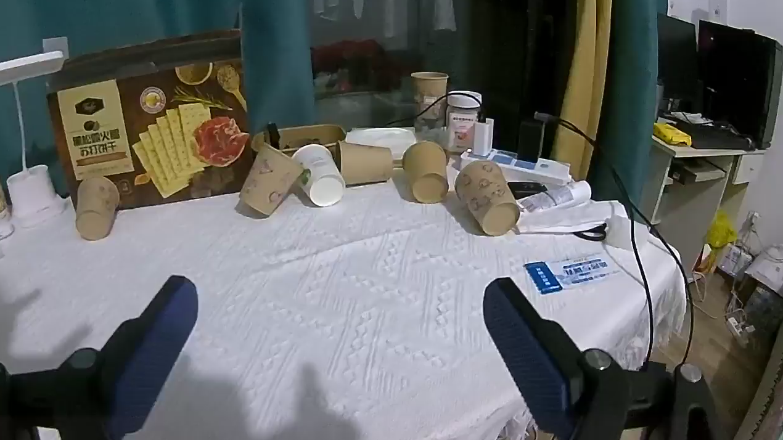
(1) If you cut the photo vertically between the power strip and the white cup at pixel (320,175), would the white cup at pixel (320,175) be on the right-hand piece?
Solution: no
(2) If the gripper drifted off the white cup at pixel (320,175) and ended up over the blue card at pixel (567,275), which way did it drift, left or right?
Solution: right
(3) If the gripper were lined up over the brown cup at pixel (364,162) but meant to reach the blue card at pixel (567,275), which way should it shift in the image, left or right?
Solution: right
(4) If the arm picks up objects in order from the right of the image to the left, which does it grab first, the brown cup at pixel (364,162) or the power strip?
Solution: the power strip
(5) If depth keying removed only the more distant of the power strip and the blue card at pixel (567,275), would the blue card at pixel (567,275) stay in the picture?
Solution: yes
